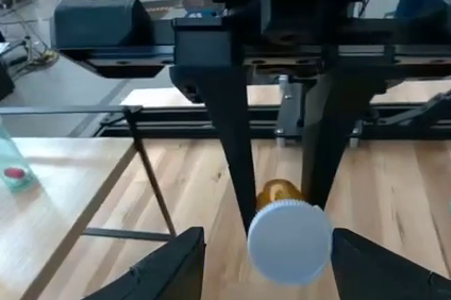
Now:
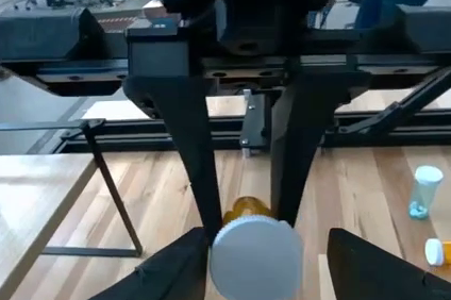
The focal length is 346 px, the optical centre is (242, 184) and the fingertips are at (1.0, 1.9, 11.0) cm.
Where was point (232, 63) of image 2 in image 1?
[271, 51]
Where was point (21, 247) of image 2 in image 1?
[65, 225]
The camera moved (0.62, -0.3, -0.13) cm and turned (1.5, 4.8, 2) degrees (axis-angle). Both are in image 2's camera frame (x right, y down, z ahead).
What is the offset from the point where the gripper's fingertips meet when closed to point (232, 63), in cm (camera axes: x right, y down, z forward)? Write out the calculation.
Same point in image 1: (271, 51)
Lens distortion: small
Corrected for the turn = (271, 51) rotated by (-1.5, -4.8, -2) degrees = (237, 61)
Disparity in x = 237 − 232 = 5 px, too small to triangulate
Depth by eye ≈ 13.6 cm
Right of the camera = (x − centre x) × depth / focal length = (232 − 242) × 13.6 / 346 = -0.4 cm
Down from the camera = (y − centre y) × depth / focal length = (63 − 184) × 13.6 / 346 = -4.8 cm
From the fingertips = (right, down, depth) − fingertips = (-0.4, -4.8, 13.6) − (1.0, 1.9, 11.0) = (-1.4, -6.7, 2.6) cm
Between the fingers? no
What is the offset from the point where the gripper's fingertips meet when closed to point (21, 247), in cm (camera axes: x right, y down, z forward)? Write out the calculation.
Same point in image 1: (65, 225)
Lens distortion: small
Corrected for the turn = (65, 225) rotated by (-1.5, -4.8, -2) degrees = (28, 243)
Disparity in x = 28 − 21 = 7 px, too small to triangulate
Depth by eye ≈ 23.2 cm
Right of the camera ≈ -15.0 cm
Down from the camera ≈ 4.2 cm
From the fingertips = (right, down, depth) − fingertips = (-15.0, 4.2, 23.2) − (1.0, 1.9, 11.0) = (-16.0, 2.3, 12.2) cm
Between the fingers? no
